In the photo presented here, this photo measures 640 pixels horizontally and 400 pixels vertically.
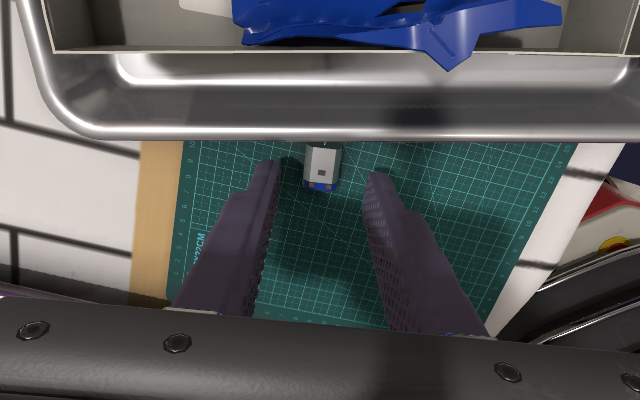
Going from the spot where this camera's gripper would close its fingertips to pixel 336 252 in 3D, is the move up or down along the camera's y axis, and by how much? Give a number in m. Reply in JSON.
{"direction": "down", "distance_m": 0.040}

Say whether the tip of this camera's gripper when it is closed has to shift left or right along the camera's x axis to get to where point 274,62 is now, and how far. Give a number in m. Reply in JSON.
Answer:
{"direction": "left", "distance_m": 0.025}

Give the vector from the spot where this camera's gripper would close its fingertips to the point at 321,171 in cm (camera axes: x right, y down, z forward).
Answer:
(0.0, -1.0, 1.4)

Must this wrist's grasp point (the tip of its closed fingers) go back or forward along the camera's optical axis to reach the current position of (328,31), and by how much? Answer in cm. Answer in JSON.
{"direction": "back", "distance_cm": 5.1}

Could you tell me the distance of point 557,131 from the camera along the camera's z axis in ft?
0.639

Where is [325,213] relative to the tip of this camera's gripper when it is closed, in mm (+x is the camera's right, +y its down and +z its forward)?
(2, 14, 41)

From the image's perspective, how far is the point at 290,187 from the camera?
0.796ft

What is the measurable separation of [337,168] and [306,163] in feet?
0.057

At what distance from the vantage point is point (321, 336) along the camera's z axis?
75mm

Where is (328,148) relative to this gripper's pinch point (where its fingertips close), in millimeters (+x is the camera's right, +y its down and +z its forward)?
(3, -22, 10)

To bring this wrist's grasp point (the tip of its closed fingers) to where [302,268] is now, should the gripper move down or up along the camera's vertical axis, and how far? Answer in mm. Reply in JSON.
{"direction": "down", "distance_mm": 51}

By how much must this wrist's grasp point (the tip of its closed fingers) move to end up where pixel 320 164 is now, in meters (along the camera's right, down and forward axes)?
(-0.001, -0.013, 0.013)

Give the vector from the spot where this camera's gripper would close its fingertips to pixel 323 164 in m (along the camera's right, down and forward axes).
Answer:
(0.001, -0.013, 0.013)

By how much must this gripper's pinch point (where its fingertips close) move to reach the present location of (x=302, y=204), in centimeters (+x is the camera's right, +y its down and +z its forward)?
(-1.2, 0.9, 3.9)

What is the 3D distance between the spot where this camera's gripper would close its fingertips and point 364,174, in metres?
0.041

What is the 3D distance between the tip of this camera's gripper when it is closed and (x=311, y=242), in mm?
60

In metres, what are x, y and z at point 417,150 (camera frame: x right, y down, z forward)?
(0.056, -0.029, 0.234)

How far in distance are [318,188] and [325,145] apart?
0.95 inches

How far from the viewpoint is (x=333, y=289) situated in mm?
272

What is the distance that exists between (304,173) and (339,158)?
2.2cm
